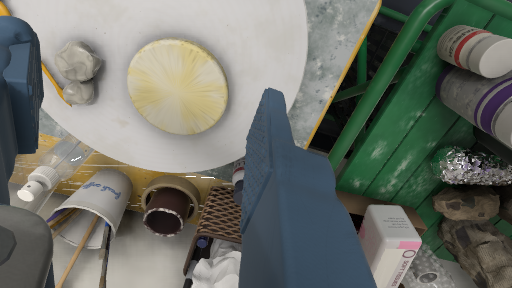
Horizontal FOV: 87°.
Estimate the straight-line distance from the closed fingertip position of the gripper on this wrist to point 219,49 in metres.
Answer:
0.13

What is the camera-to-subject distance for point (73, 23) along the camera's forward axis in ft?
0.77

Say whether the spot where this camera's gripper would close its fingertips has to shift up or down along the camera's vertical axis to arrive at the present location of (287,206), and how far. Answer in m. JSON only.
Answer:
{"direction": "down", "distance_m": 0.031}

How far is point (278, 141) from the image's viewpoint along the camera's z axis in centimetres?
8.9

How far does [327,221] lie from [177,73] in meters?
0.21

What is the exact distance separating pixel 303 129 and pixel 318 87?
2.38 inches

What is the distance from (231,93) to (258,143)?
17.0 centimetres

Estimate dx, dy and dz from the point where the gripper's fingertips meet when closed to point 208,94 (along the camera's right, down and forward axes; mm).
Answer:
(-43, -30, 109)

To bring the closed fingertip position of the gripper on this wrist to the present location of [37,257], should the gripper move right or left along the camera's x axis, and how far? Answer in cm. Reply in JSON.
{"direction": "left", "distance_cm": 3.4}

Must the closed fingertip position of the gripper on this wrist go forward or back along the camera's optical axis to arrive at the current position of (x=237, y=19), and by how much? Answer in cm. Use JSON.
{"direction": "forward", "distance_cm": 8.9}

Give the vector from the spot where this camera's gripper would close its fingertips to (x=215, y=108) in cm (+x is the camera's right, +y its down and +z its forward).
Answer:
(-3.8, -1.8, 11.6)

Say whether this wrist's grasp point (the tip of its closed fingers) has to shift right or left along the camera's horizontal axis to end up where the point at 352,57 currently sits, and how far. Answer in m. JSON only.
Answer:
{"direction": "right", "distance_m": 0.114}

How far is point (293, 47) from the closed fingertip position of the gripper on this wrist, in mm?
128

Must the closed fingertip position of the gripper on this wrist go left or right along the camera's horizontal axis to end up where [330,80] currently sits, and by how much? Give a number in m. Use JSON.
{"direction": "right", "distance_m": 0.091}

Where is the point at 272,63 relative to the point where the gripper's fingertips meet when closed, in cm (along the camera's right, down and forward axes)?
(1.6, -5.9, 10.9)

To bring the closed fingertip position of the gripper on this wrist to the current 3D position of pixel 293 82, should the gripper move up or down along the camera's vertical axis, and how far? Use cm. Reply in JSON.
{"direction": "up", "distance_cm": 4.3}

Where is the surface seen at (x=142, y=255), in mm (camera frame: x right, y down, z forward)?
(-168, 165, 403)

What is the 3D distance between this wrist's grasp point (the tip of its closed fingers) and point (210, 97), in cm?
12.1

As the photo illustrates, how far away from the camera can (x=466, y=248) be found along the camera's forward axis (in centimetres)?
42.5

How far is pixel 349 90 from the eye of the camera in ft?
1.96
